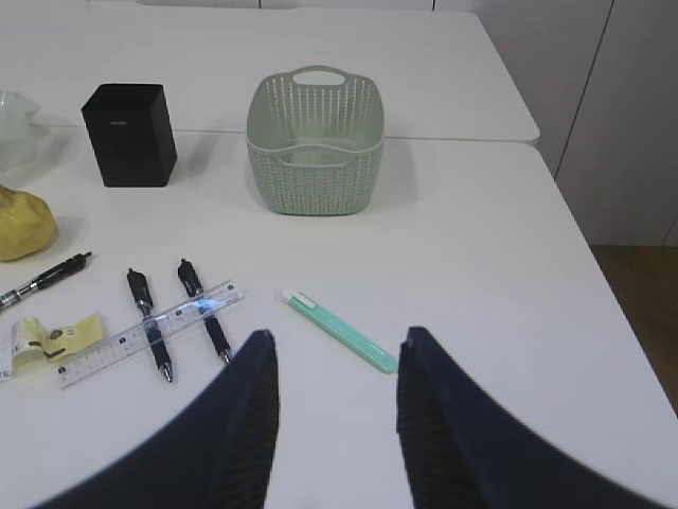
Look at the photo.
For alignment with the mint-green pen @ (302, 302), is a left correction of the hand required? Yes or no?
yes
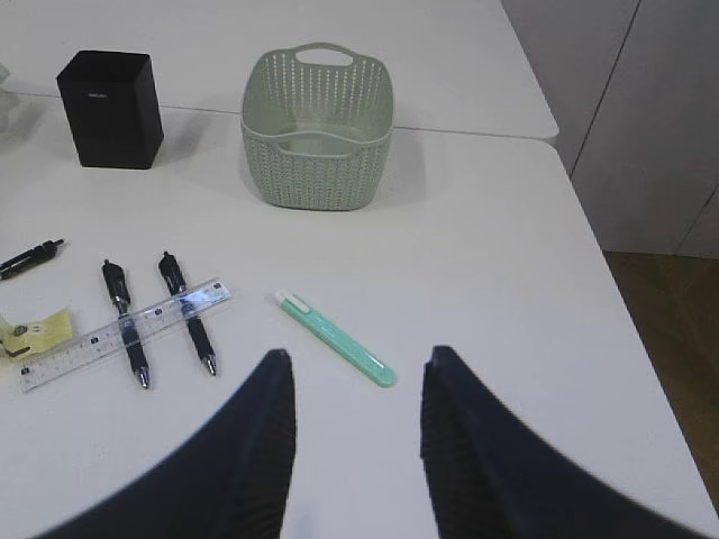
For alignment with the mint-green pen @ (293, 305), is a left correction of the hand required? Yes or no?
yes
